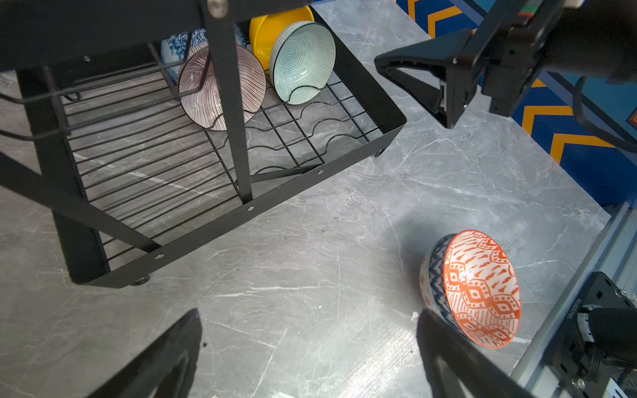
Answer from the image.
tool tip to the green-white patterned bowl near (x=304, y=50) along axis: 0.36 metres
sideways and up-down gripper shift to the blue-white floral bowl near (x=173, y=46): 0.19 metres left; 0.12 metres up
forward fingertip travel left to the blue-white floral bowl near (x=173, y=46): 0.31 metres
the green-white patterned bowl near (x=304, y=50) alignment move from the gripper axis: 0.00 metres left; 0.12 metres up
